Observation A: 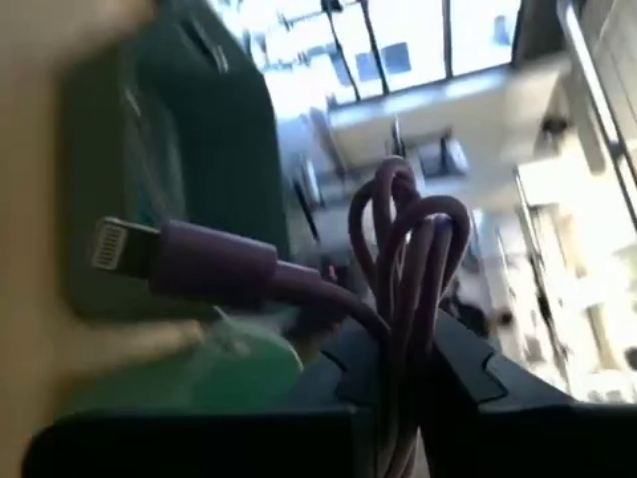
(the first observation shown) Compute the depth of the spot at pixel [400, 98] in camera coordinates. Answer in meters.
About 4.96 m.
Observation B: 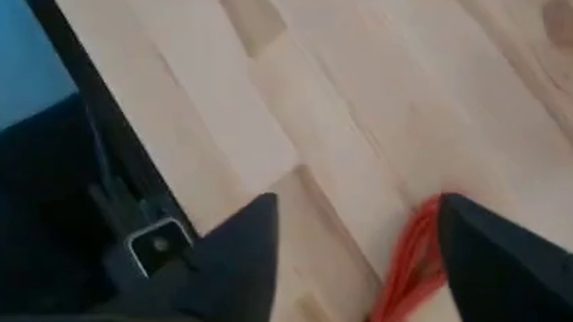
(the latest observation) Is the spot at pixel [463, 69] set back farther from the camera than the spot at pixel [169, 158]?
No.
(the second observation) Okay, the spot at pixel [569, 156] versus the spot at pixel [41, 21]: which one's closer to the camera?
The spot at pixel [569, 156].
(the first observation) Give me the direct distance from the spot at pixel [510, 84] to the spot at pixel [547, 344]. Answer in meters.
About 2.82 m.
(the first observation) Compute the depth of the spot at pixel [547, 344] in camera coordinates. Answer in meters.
About 3.67 m.
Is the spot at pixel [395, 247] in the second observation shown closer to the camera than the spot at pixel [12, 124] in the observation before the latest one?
Yes.
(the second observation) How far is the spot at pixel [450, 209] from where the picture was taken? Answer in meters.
About 0.10 m.
